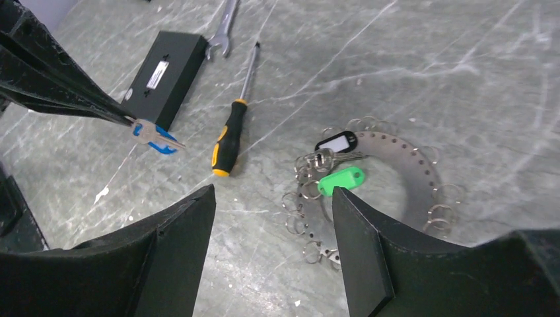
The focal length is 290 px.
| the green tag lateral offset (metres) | right 0.07 |
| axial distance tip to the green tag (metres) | 0.09 |
